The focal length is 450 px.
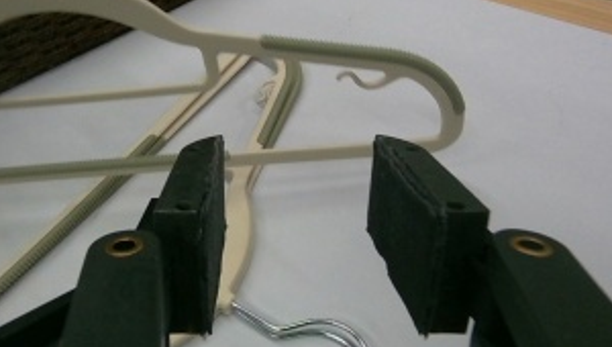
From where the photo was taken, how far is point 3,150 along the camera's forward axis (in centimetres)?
32.3

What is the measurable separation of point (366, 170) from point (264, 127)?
0.251 feet

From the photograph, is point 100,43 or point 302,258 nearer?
point 302,258

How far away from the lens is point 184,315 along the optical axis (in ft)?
0.26

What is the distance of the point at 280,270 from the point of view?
243 millimetres

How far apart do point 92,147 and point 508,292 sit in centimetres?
31.6

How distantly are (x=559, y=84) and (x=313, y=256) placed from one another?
222 mm

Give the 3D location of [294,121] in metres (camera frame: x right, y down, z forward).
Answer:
(-0.009, -0.038, 0.323)

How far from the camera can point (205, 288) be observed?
0.08 metres

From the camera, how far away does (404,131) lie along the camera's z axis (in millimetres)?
309

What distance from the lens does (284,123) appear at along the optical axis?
0.32 m

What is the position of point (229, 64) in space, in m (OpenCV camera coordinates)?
(-0.065, -0.092, 0.365)

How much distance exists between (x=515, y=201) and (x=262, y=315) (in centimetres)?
15.6

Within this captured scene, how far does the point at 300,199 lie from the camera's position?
0.28 meters

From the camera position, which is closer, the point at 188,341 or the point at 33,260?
the point at 188,341

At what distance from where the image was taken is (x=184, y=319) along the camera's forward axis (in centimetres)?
7.8

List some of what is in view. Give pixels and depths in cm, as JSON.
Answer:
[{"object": "chrome hook", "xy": [258, 319], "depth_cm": 22.3}]

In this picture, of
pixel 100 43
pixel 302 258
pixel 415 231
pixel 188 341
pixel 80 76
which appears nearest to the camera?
pixel 415 231
